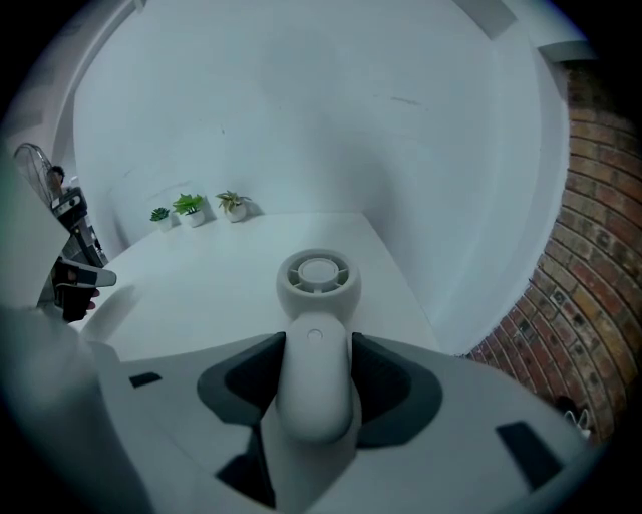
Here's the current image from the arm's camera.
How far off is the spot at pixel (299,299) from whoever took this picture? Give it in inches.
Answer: 4.0
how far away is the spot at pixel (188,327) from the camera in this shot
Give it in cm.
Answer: 11.8
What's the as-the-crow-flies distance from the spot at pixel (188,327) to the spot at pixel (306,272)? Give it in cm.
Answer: 13.9
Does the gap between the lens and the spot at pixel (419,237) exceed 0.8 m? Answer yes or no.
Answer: No.
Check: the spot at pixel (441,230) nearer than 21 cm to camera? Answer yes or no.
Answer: No.
